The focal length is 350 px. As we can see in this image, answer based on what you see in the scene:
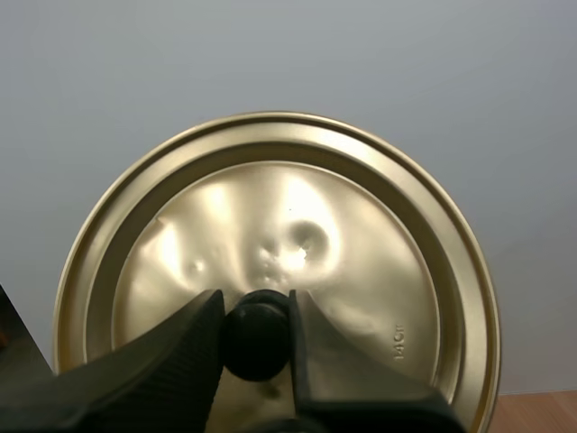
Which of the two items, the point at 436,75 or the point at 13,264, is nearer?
the point at 436,75

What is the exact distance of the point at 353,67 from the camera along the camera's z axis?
1.234 feet

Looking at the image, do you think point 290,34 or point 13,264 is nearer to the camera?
point 290,34

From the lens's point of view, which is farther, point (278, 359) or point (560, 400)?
point (560, 400)

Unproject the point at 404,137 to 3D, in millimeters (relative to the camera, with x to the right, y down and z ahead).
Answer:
(127, -91, 408)

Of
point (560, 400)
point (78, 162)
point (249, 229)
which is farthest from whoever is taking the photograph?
point (560, 400)

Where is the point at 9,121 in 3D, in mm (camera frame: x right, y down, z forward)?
(-322, -107, 392)

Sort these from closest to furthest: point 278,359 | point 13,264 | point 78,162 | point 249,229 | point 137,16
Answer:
point 278,359 → point 249,229 → point 137,16 → point 78,162 → point 13,264

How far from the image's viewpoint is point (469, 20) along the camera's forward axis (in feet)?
1.192

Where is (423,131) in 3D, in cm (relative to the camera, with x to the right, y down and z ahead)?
(14.9, -9.8, 40.5)

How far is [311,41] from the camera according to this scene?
1.196 ft

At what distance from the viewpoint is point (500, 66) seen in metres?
0.381

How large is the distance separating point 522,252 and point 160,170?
0.482 metres

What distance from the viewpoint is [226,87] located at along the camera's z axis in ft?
1.249

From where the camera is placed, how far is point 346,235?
0.157 metres

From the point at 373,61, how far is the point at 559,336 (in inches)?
18.98

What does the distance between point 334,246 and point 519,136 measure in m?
0.370

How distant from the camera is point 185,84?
37.8 cm

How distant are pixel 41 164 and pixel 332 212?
0.410 m

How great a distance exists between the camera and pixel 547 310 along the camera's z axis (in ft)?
1.638

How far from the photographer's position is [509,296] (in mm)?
492

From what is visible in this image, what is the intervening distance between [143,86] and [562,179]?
50.6 cm

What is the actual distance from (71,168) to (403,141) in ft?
1.292
